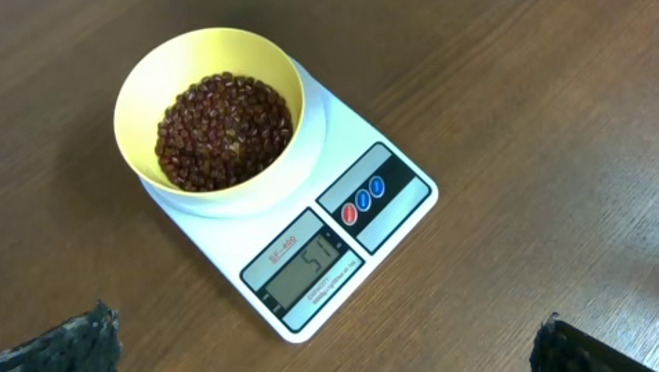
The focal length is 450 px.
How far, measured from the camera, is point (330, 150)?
0.33 metres

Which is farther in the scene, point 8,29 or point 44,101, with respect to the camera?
point 8,29

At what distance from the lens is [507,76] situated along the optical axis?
38.4 cm

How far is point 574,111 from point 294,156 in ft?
0.78

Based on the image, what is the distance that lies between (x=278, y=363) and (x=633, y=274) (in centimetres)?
25.8

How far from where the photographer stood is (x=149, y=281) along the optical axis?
0.32 meters

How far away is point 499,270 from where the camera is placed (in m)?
0.32

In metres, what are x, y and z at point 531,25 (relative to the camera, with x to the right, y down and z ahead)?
(0.184, -0.146, 0.405)

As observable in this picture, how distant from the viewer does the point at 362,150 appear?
33.5cm

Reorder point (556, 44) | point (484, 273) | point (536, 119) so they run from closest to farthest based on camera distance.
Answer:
point (484, 273)
point (536, 119)
point (556, 44)

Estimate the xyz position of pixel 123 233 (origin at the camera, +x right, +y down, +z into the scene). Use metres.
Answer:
(-0.155, 0.035, 0.338)

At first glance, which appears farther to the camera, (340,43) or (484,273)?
(340,43)

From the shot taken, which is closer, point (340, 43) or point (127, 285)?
point (127, 285)

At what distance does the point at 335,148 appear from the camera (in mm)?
335

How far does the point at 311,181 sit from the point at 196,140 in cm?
8.6

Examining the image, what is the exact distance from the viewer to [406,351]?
30.1 cm

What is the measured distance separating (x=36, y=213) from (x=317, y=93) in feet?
0.77

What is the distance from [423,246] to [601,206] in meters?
0.14

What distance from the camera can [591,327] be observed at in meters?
0.30

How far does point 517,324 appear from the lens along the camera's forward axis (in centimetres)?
30.6

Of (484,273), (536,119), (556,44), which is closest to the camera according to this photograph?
(484,273)

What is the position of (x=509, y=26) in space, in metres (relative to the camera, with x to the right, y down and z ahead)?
(0.164, -0.145, 0.405)

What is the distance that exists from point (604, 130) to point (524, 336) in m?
0.18
